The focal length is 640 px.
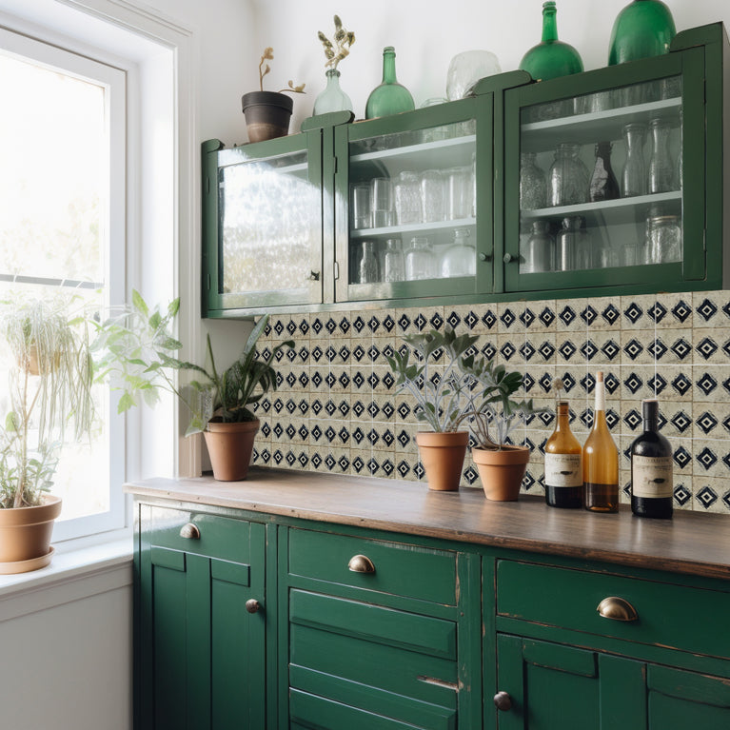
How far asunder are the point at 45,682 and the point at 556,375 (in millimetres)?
1866

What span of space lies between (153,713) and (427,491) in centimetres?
119

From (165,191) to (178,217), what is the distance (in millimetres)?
121

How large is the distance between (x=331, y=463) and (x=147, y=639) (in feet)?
2.89

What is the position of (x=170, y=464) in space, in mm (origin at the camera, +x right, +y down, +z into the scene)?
(-732, 377, 2408)

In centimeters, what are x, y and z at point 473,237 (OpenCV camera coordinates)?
(33, -38, 193)

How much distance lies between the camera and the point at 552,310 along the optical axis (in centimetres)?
207

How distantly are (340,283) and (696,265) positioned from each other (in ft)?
3.50

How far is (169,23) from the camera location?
93.3 inches

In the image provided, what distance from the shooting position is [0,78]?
2.10 m

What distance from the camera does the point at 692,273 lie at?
1.58m

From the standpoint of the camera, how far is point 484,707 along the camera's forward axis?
4.95 ft

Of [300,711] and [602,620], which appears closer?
[602,620]

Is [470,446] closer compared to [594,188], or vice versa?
[594,188]

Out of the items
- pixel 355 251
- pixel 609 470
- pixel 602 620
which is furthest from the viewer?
pixel 355 251

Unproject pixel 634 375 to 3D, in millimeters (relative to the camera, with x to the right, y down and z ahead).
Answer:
(818, 32, 1941)

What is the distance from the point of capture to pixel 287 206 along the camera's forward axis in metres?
2.29

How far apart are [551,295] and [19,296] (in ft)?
5.47

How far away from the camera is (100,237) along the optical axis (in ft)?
7.89

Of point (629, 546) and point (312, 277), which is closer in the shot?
point (629, 546)

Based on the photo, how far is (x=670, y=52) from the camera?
1.63 metres

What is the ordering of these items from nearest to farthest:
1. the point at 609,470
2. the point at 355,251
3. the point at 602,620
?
the point at 602,620, the point at 609,470, the point at 355,251

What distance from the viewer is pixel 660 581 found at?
1.31 meters
